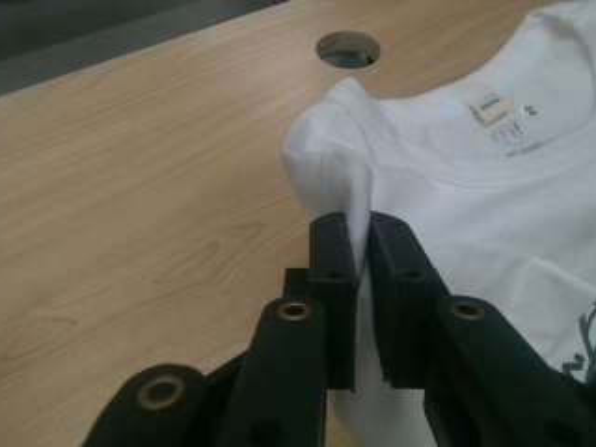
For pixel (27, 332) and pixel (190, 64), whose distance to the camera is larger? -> pixel (190, 64)
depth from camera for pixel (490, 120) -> 6.9 inches
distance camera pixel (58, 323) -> 7.5 inches
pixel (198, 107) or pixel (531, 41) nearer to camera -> pixel (531, 41)
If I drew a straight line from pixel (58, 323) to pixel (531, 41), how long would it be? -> 10.4 inches
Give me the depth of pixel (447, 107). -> 6.9 inches
